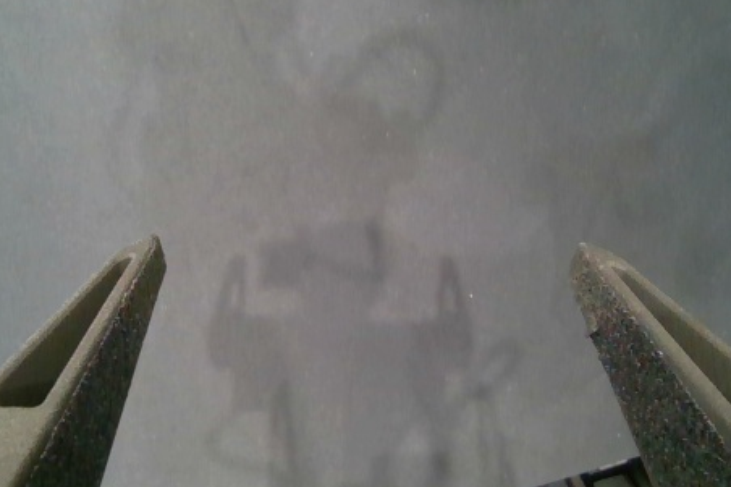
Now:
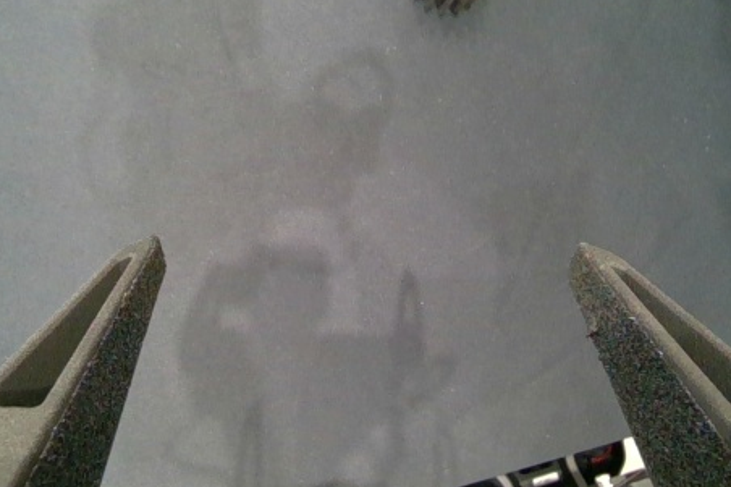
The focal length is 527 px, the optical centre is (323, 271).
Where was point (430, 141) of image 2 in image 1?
[473, 117]
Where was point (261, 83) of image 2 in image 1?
[282, 67]
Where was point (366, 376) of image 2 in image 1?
[413, 377]
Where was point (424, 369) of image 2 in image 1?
[476, 367]
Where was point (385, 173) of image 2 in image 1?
[423, 157]
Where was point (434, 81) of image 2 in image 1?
[473, 49]
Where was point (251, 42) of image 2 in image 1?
[268, 24]
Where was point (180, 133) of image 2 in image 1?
[199, 129]
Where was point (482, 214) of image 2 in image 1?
[535, 194]
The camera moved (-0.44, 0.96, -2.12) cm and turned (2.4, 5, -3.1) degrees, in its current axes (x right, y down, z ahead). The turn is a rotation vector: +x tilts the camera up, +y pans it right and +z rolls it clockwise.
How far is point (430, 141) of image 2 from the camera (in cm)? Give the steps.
Match in image 1: (473, 117)
Lens distortion: small
With the camera's turn undone = (473, 117) rotated by (-2.4, -5, 3.1) degrees = (430, 150)
Parallax in y = 150 − 141 = 9 px, too small to triangulate
Depth ≈ 29.1 cm
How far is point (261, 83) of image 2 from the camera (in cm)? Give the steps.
Match in image 1: (282, 67)
Lens distortion: small
With the camera's turn undone = (282, 67) rotated by (-2.4, -5, 3.1) degrees = (247, 87)
Parallax in x = 247 − 261 = -14 px
Pixels from centre = 247 − 323 = -76 px
Depth = (focal length × move right − pixels from centre × move ahead) ÷ parallax = (527 × (-0.44) − (-76) × (-2.12)) ÷ (-14) = (-231.88 − 161.12) ÷ (-14) = -393 ÷ (-14) = 28.1 cm
